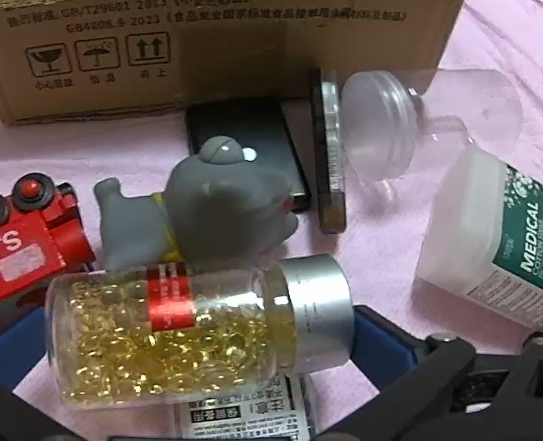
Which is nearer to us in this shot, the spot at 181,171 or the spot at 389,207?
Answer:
The spot at 181,171.
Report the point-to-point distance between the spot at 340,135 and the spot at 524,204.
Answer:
9.1 centimeters.
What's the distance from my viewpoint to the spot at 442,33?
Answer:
23.0 centimeters.
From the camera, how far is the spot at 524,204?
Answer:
18.7 centimeters.
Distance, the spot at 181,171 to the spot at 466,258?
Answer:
11.6 centimeters.
